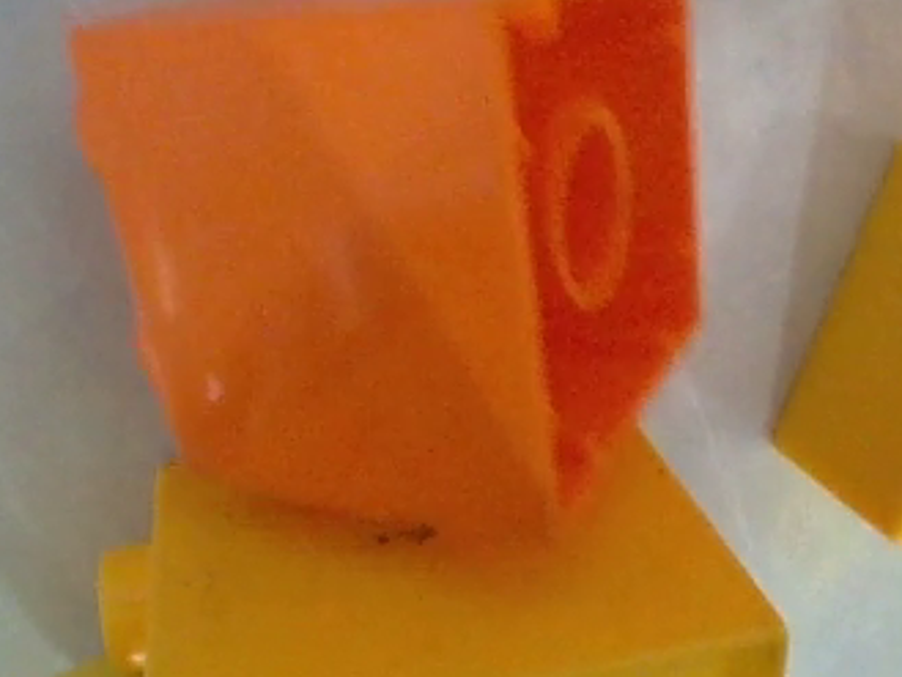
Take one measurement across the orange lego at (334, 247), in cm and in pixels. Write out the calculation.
True size ≈ 3.9 cm
Endpoints: (127, 264), (692, 218)
Apparent size = √((692 − 127)² + (264 − 218)²) = 567 px
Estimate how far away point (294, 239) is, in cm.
6.1
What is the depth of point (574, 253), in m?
0.07
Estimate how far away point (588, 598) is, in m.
0.07
